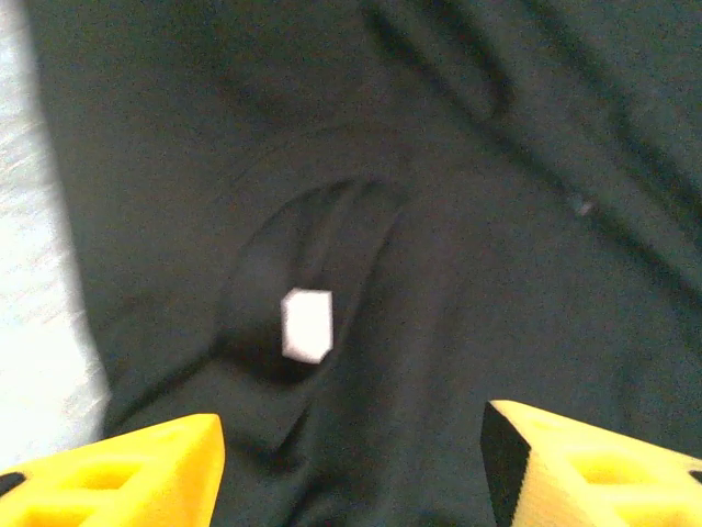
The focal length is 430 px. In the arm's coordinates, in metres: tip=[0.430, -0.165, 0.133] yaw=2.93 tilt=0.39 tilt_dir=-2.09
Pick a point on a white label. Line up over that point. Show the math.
White label: pixel (306, 326)
Where the gripper would land: (324, 317)
Offset right in the picture ≈ -0.009 m
Offset up in the picture ≈ -0.005 m
Picture right, in the arm's axes = (cos(yaw), sin(yaw)) = (cos(2.93), sin(2.93)) = (-0.978, 0.210)
Picture up, in the arm's axes = (-sin(yaw), cos(yaw)) = (-0.210, -0.978)
Move = offset right × picture right + offset up × picture up = -0.009 × (-0.978, 0.210) + (-0.005) × (-0.210, -0.978) = (0.010, 0.003) m
Goal = tip + move = (0.430, -0.165) + (0.010, 0.003) = (0.440, -0.162) m
Distance to move = √(0.010² + 0.003²) = 0.010 m
Lined up to begin with (within 0.02 m)? 0.010 < 0.02, so yes
